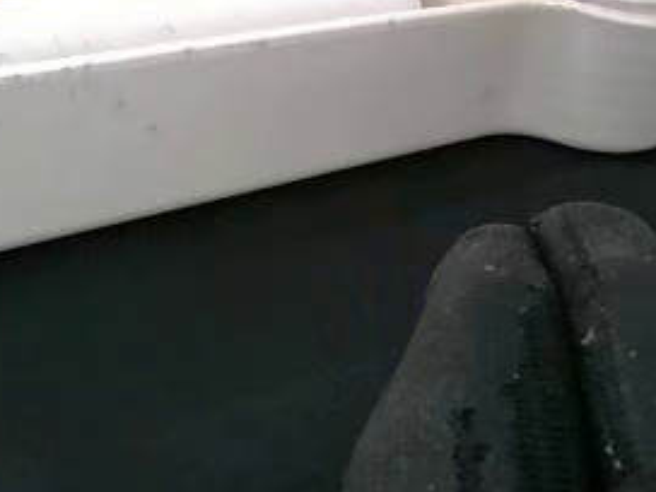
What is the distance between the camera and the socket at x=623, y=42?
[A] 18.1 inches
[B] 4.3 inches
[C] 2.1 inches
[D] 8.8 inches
D
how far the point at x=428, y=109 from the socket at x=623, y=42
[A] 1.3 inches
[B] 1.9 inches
B
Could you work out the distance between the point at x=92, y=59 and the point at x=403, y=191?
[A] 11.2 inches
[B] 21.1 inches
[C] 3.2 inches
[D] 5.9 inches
C
